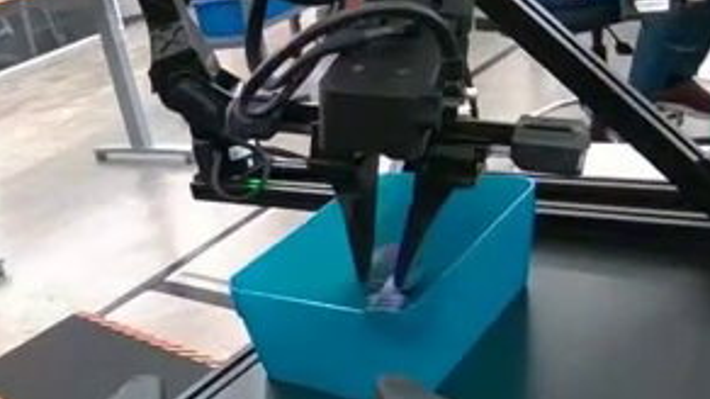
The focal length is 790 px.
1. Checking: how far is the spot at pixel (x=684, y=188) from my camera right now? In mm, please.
It's 552 mm away.
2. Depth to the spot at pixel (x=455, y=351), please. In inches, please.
Depth: 18.9 in.
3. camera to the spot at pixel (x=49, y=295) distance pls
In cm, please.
285.1 cm, roughly.
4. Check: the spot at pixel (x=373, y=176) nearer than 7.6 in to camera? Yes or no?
no
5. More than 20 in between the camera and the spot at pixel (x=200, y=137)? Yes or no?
yes
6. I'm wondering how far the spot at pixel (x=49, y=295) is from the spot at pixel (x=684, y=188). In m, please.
Approximately 2.697 m.
